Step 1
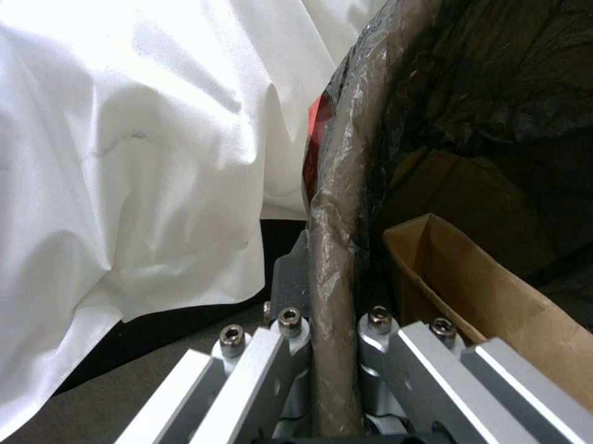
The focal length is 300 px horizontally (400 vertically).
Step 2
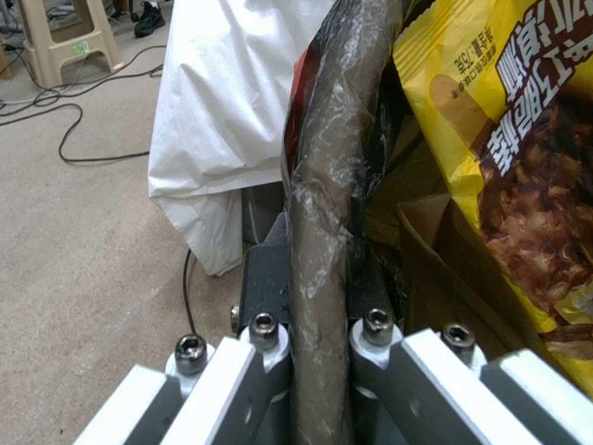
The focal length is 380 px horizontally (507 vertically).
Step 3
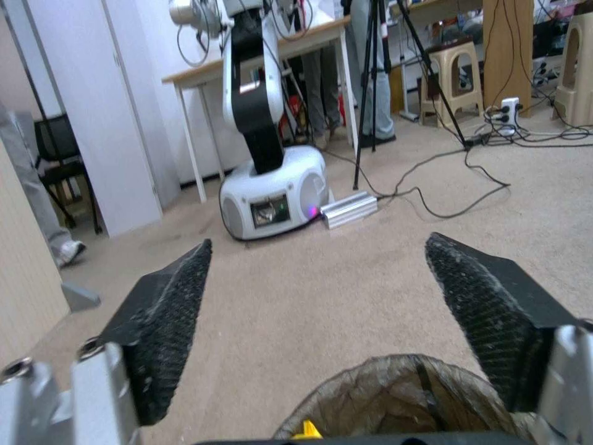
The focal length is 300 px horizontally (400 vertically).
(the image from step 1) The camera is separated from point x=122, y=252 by 20.8 cm.
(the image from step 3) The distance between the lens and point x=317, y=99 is 226.2 cm.
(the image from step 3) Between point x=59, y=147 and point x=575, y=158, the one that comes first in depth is point x=575, y=158.
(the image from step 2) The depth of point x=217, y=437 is 7.0 cm.
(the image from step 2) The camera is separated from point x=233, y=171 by 42.5 cm.
